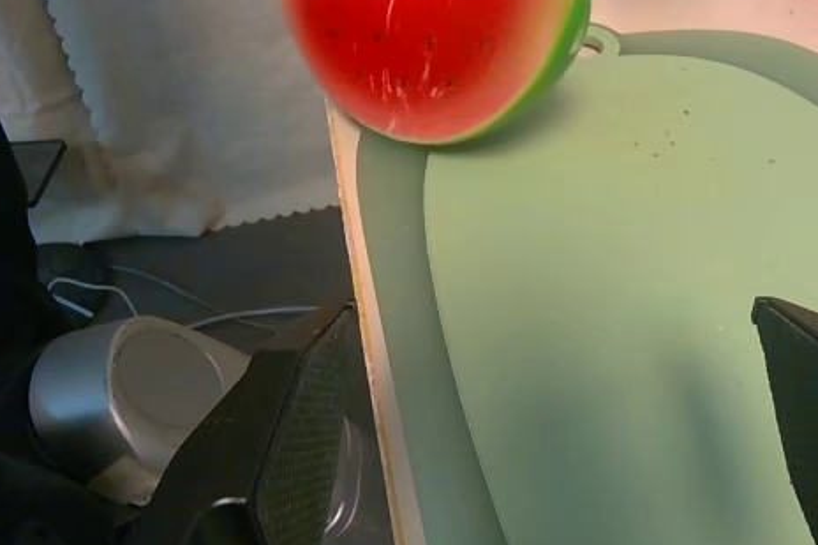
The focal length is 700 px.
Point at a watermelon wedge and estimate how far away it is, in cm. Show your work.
Location: (431, 48)
Edges: (302, 51), (579, 44)
Span in pixels = sqrt((579 - 302)^2 + (51 - 44)^2) = 277 px
Physical span: about 10.1 cm
Distance = focal length * physical span / span in pixels = 700 * 10.1 / 277 = 25.5 cm
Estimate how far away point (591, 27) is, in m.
0.336
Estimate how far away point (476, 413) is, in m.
0.199
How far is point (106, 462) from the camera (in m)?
0.311
